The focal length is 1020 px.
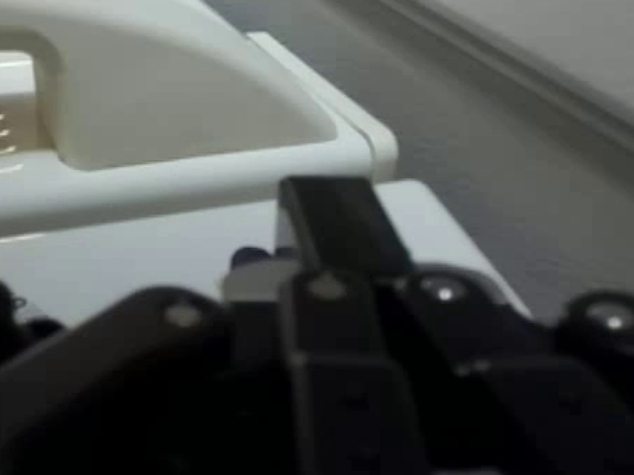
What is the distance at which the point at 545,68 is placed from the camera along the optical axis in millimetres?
234

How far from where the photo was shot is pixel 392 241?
5.92 inches

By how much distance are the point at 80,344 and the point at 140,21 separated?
11.1cm

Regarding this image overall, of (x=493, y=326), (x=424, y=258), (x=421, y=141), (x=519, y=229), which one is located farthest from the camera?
(x=421, y=141)

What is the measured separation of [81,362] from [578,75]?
0.146 metres

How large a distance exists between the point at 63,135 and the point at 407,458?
0.447 ft

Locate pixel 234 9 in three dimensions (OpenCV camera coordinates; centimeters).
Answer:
(-3.2, -9.1, 40.0)

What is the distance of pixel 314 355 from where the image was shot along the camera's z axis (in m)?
0.111

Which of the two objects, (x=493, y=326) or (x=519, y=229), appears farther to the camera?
(x=519, y=229)

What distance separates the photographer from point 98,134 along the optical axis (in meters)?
0.209

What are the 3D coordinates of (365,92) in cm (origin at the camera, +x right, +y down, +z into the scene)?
(1.4, -4.4, 31.4)

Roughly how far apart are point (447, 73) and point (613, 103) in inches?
2.52

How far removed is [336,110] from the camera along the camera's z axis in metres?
0.247

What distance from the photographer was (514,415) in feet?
0.338

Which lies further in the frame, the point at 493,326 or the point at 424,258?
the point at 424,258

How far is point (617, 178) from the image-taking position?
228 millimetres

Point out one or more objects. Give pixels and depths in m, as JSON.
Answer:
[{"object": "oven-door handle", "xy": [149, 64], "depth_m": 0.209}]

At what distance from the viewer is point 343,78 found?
325mm
